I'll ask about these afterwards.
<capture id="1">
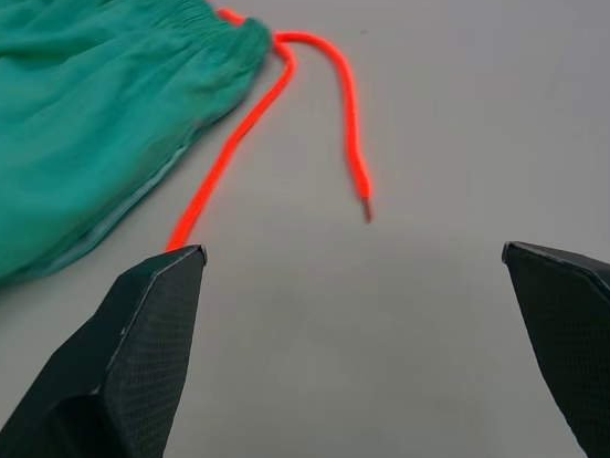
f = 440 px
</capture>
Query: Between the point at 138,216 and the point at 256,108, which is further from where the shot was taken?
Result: the point at 256,108
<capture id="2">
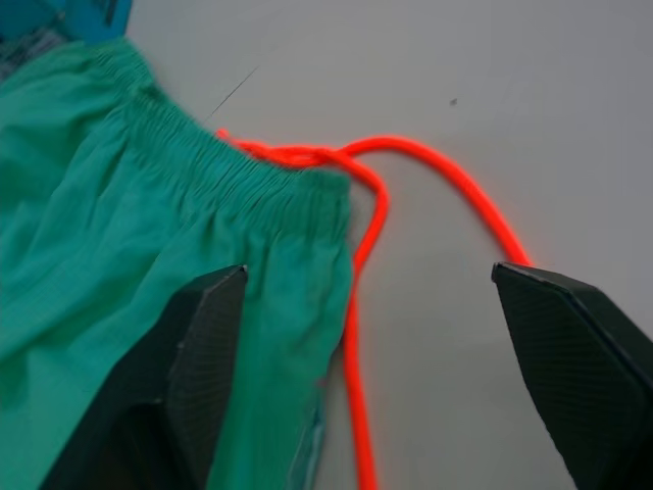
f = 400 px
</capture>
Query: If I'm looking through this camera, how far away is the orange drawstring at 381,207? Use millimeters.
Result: 159 mm
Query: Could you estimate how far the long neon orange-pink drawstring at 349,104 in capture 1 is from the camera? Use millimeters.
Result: 222 mm
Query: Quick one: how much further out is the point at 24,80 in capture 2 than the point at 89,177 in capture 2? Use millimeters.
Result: 68 mm
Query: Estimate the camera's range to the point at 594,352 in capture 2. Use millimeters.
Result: 64 mm
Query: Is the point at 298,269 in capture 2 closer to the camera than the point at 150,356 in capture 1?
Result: no
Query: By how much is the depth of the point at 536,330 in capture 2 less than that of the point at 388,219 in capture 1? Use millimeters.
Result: 93 mm
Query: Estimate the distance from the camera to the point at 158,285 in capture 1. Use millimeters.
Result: 74 mm
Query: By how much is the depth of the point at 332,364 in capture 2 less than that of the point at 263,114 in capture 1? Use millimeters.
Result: 86 mm
